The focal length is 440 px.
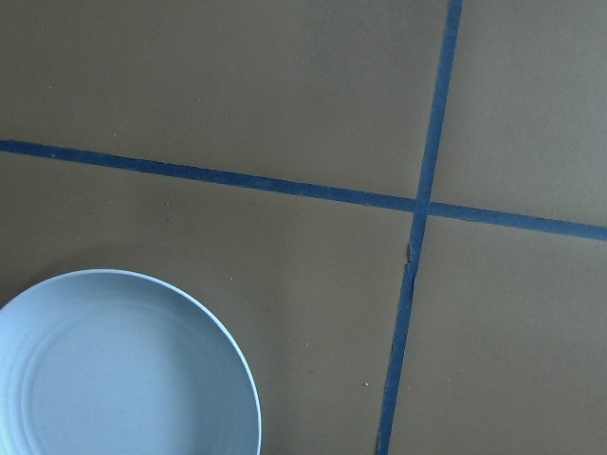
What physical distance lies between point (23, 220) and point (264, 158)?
7.80 inches

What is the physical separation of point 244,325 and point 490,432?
208mm

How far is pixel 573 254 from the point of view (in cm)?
33.0

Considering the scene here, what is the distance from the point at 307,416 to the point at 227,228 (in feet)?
0.525

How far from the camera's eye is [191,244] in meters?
0.342

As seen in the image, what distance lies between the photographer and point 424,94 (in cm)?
32.9

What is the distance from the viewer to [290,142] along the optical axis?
0.335 m

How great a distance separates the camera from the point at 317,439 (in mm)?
344

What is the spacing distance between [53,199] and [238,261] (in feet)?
0.506

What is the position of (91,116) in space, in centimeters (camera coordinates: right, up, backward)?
(-16.6, 8.6, -34.1)

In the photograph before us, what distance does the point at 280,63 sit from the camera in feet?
1.093

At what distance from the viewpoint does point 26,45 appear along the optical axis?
341 millimetres

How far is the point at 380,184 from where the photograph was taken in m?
0.333

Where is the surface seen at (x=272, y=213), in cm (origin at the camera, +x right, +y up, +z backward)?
(-2.5, 1.0, -33.8)

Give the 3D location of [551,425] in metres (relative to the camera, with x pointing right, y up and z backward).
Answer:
(0.190, -0.153, -0.335)

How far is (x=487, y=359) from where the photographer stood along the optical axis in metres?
0.335

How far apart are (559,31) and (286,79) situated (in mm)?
205

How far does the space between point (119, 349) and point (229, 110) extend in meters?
0.204
